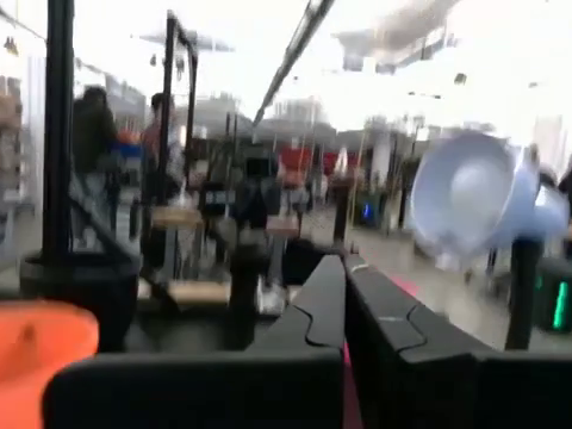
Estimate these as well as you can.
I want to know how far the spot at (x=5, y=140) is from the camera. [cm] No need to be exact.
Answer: 415 cm
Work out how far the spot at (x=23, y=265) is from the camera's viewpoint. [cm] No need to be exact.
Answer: 58 cm
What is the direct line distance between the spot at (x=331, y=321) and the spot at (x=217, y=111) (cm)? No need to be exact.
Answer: 519 cm
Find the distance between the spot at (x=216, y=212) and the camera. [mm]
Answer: 668 mm
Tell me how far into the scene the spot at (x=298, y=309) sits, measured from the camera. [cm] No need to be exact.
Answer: 7 cm
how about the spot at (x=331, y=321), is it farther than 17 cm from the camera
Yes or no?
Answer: no
